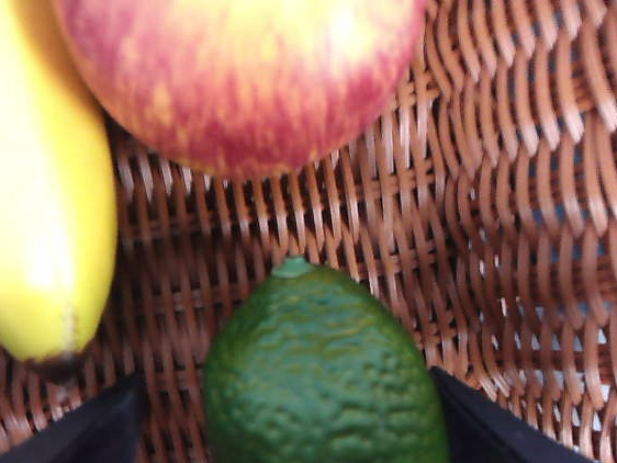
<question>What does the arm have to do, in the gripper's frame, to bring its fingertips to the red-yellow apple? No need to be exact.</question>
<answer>The displacement from the fingertips to the red-yellow apple in the end-effector frame is 1 centimeter left, 7 centimeters up and 2 centimeters back.</answer>
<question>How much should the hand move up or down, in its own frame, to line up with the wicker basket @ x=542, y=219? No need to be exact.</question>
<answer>The gripper's vertical error to the wicker basket @ x=542, y=219, expressed in its own frame, is 4 centimeters up.</answer>
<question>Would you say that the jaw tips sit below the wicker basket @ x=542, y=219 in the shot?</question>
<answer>Yes.</answer>
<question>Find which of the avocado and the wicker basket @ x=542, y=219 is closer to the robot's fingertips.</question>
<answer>Given the avocado and the wicker basket, the closer one to the gripper is the avocado.</answer>
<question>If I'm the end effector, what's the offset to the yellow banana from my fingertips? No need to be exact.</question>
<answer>From the current fingertip position, the yellow banana is reached by moving 5 centimeters left, 5 centimeters up and 1 centimeter back.</answer>
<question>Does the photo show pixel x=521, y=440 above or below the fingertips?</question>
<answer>In the photo, pixel x=521, y=440 is below the fingertips.</answer>
